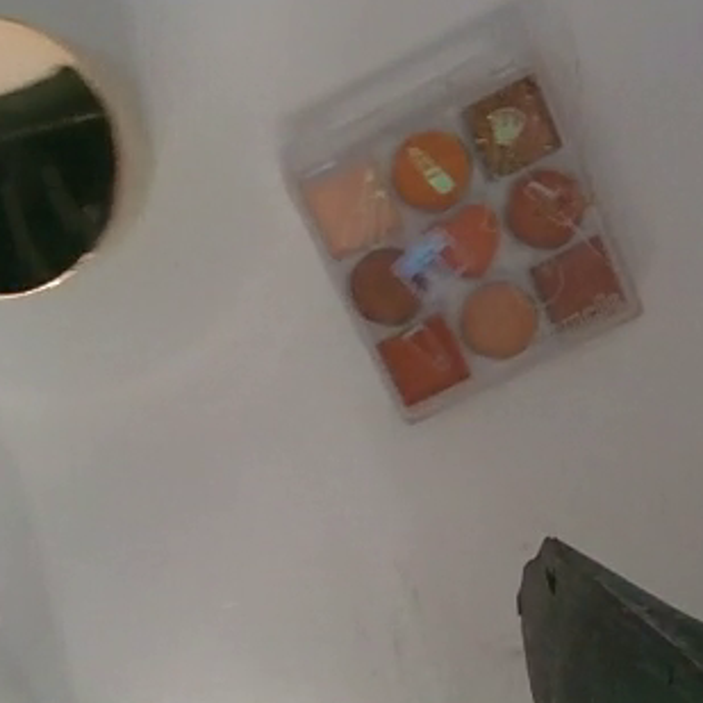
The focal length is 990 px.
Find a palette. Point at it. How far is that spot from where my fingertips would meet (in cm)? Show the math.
Where the fingertips would meet: at (257, 553), depth ≈ 14.9 cm
Palette: at (437, 174), depth ≈ 23.9 cm
Forward = object depth − fingertip depth = 23.9 − 14.9 = 9.0 cm
Right of the fingertips ≈ 4.3 cm
Down from the fingertips ≈ -8.2 cm
Straight-line distance = √(forward² + right² + down²) = √(9.0² + 4.3² + (-8.2)²) = 12.9 cm
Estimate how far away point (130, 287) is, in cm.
25.1
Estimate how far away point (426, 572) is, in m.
0.274
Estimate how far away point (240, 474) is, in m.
0.265
